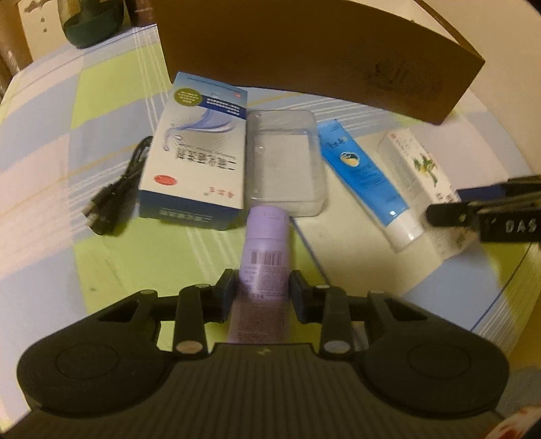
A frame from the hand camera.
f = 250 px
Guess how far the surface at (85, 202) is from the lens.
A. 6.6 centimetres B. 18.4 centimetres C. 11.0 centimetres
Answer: B.
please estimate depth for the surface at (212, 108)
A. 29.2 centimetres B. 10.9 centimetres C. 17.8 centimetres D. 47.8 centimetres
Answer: C.
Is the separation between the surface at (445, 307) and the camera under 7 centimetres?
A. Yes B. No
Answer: B.
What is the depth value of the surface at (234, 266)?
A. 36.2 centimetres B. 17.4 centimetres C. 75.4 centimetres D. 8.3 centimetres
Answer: B.
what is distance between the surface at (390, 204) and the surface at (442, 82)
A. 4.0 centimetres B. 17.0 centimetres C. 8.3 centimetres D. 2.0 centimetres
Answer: B.
